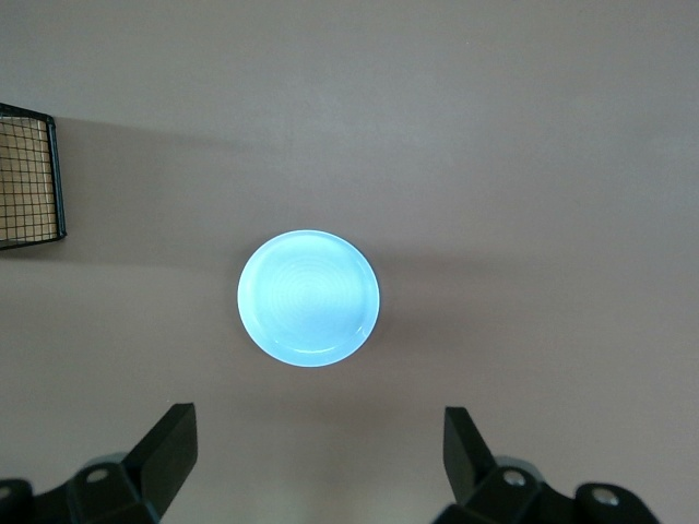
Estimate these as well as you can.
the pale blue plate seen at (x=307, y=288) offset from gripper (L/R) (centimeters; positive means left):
4.6
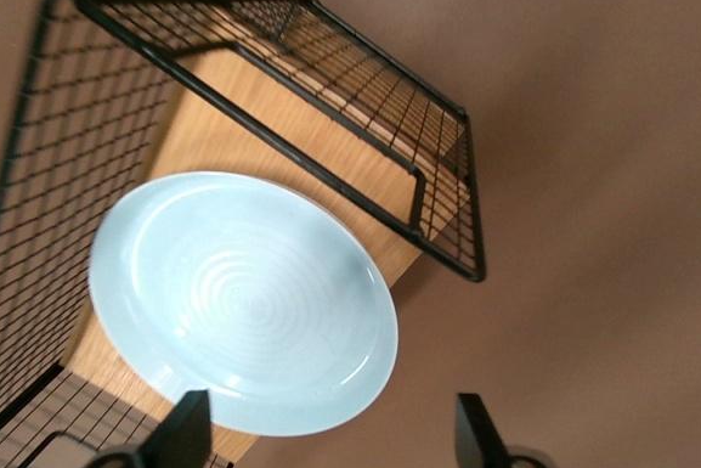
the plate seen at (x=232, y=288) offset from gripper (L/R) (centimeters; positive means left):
7.1
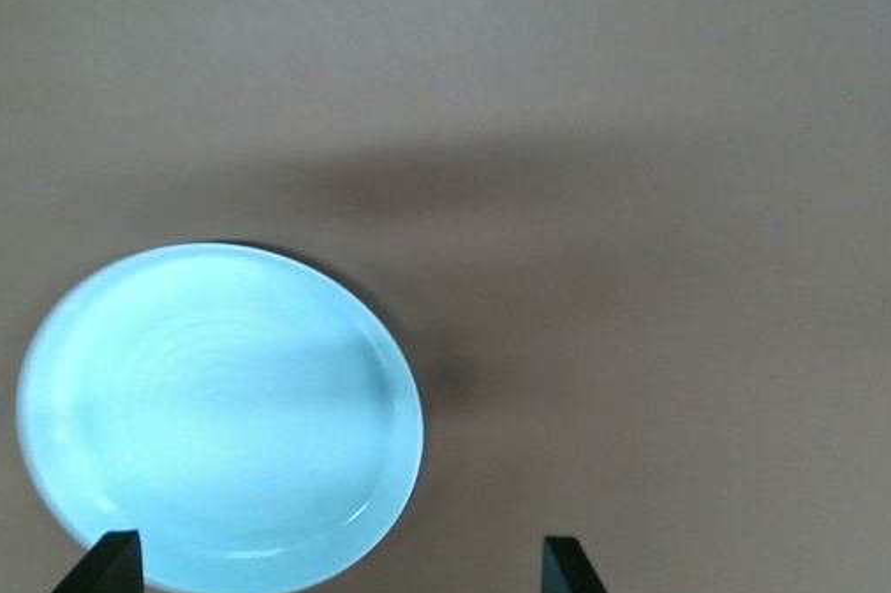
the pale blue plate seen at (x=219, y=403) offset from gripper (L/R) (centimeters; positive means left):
7.2
